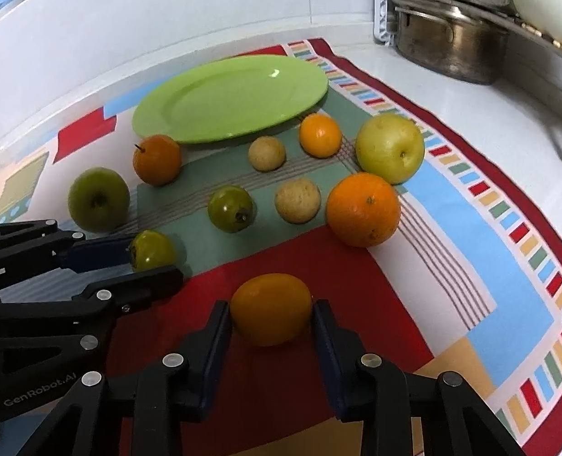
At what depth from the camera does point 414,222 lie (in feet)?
0.550

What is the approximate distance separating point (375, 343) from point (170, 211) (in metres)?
0.160

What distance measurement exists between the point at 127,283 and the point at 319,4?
491mm

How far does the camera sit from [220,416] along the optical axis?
10.8 cm

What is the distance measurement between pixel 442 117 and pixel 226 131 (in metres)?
0.224

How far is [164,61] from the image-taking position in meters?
0.334

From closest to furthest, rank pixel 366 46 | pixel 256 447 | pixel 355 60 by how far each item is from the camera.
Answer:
pixel 256 447 < pixel 355 60 < pixel 366 46

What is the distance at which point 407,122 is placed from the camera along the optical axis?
0.528ft

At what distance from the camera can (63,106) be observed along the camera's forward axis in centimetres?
30.8

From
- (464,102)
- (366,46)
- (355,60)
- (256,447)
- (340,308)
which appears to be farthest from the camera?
(366,46)

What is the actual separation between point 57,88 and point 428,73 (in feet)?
1.849

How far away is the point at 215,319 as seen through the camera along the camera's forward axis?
0.323 ft

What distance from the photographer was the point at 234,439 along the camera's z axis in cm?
10.0

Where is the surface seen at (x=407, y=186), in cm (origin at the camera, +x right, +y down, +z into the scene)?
(9.2, -3.0, 18.8)

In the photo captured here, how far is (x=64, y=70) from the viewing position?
0.274m

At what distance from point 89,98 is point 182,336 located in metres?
0.390

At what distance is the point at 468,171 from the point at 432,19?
0.257 metres

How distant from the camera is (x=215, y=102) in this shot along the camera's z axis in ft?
0.941

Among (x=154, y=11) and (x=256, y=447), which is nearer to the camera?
(x=256, y=447)

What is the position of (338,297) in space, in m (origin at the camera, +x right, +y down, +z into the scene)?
(0.030, 0.037, 0.143)

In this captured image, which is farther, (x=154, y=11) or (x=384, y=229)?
(x=154, y=11)

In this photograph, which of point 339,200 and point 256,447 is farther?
point 339,200

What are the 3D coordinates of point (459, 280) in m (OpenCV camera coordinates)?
(0.105, 0.030, 0.138)
